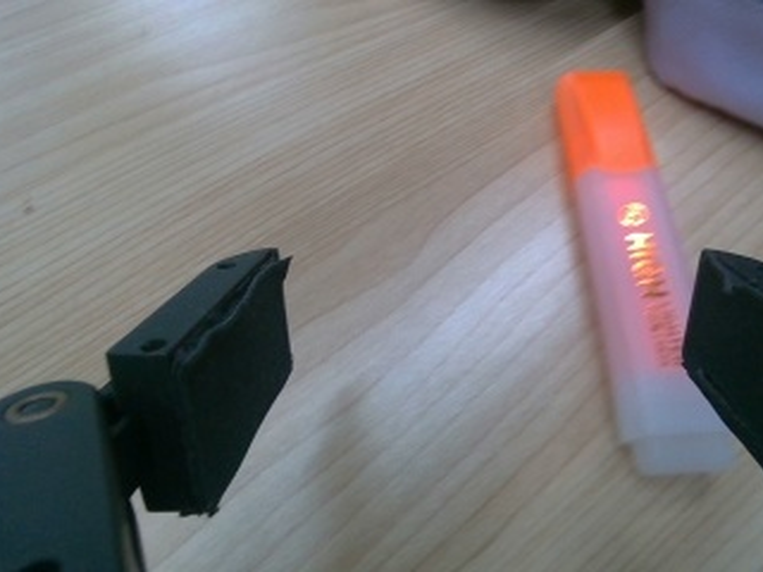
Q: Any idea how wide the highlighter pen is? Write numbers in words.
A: Twenty-five millimetres.
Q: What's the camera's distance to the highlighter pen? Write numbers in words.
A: One hundred thirty-one millimetres.
